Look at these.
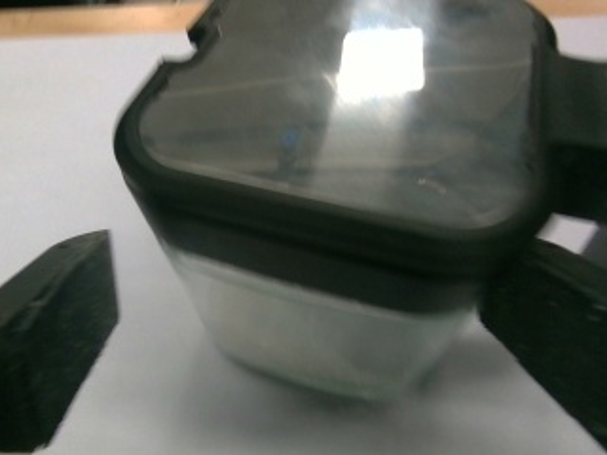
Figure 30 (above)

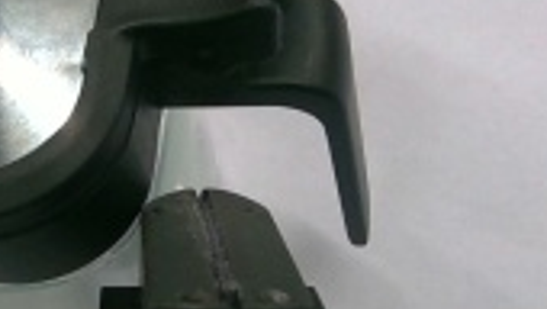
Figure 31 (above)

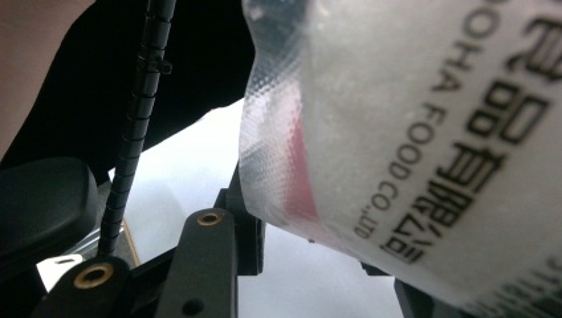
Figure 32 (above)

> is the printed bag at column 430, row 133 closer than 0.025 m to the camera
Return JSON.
{"estimate": false}
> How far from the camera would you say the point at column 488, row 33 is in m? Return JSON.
{"estimate_m": 0.038}
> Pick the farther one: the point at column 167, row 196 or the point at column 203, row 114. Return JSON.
{"estimate": "point at column 203, row 114"}
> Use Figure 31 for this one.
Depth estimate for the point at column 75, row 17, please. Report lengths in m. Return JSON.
{"estimate_m": 0.096}
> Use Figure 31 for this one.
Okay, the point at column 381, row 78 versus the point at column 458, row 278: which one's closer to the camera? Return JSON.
{"estimate": "point at column 458, row 278"}
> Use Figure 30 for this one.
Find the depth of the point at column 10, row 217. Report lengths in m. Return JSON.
{"estimate_m": 0.169}
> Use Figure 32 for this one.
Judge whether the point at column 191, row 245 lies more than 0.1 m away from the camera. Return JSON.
{"estimate": false}
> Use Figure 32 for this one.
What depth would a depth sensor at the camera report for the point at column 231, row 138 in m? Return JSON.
{"estimate_m": 0.318}
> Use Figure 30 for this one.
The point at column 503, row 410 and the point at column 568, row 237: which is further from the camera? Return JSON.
{"estimate": "point at column 568, row 237"}
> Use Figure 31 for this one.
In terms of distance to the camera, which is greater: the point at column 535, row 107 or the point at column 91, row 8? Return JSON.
{"estimate": "point at column 535, row 107"}
